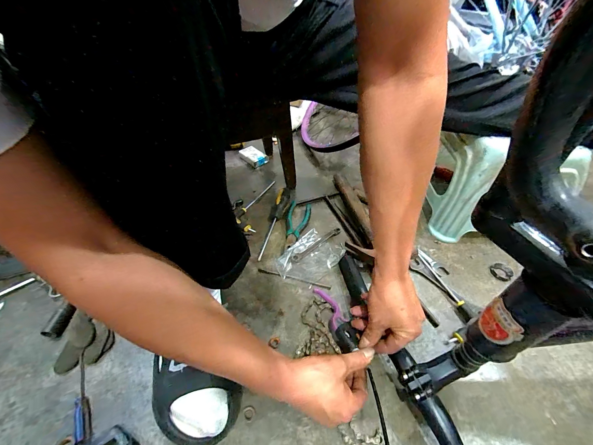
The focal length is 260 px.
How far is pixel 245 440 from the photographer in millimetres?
351

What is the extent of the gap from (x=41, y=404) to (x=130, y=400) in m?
0.123

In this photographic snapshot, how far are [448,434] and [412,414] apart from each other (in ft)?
0.202

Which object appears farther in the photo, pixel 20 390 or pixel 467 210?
pixel 467 210

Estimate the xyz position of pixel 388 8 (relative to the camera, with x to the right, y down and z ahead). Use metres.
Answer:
(0.076, -0.176, 0.212)

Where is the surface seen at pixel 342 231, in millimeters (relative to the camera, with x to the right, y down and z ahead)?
(109, 23, 620)

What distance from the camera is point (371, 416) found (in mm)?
372

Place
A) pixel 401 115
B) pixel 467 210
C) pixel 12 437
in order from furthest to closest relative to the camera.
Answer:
pixel 467 210 > pixel 12 437 > pixel 401 115

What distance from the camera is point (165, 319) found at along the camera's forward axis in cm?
24.0

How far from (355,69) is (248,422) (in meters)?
0.583

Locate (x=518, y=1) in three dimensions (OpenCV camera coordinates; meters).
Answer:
(0.575, -0.572, 0.670)

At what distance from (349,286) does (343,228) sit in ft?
0.537

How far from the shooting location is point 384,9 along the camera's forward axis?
21.4cm

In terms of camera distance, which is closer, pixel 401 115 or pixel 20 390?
pixel 401 115

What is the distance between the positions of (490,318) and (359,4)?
0.322 meters

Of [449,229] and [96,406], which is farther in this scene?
[449,229]

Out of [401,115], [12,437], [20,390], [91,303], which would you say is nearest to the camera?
[91,303]

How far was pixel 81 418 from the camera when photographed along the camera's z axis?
356 millimetres

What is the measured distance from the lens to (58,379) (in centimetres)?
39.8

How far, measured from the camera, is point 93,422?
0.359 metres

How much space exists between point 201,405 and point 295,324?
0.185 m

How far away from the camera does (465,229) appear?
57.4 cm

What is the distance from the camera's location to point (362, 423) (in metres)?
0.367
